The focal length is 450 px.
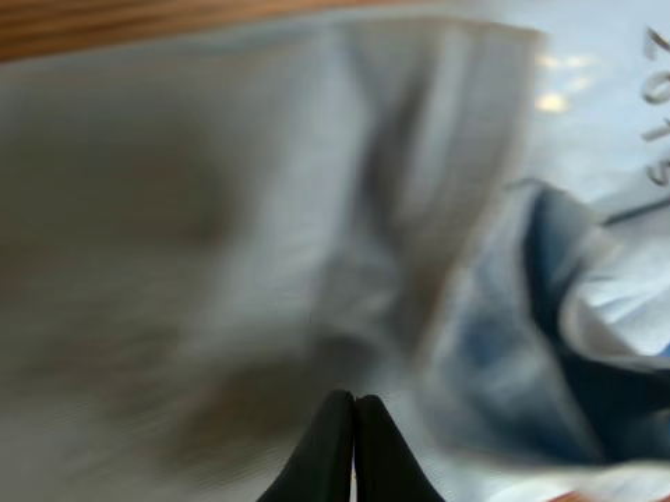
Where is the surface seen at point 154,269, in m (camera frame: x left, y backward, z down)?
(0.050, -0.129, 0.005)

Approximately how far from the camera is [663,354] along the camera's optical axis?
0.550 feet

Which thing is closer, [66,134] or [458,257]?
[66,134]

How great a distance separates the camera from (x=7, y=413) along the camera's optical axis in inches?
5.01

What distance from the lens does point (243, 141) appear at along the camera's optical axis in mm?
124

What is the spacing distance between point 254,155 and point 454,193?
0.200 feet

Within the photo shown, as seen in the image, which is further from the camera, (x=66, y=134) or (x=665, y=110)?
(x=665, y=110)

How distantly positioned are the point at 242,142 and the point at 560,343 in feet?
0.36

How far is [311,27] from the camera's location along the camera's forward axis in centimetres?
12.2

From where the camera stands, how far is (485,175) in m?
0.14

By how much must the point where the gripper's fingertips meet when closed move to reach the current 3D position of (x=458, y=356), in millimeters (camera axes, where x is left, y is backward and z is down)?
(-36, -50, 0)

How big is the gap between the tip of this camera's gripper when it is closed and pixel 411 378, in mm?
59

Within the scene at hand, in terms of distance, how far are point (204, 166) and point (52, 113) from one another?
37mm

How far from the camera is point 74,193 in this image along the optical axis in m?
0.12

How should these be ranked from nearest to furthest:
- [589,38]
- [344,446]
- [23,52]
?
1. [344,446]
2. [23,52]
3. [589,38]

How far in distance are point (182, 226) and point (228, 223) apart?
0.01 meters

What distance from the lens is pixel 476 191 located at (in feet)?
0.46

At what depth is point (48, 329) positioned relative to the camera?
125 millimetres

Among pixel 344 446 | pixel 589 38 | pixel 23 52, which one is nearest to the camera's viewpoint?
pixel 344 446

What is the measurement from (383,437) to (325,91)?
91 mm

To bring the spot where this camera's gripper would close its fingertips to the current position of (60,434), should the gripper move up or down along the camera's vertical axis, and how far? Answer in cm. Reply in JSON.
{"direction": "down", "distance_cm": 1.8}

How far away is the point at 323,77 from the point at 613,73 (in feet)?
0.31

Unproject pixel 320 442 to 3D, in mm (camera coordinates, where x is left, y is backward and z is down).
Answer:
(2, -70, 29)

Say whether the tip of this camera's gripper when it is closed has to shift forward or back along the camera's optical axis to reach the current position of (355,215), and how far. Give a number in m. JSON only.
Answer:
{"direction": "forward", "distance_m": 0.043}

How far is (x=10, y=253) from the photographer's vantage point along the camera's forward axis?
11.9 centimetres

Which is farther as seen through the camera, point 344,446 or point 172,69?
point 172,69

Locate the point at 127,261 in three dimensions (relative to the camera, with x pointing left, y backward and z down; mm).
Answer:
(56, -126, 3)
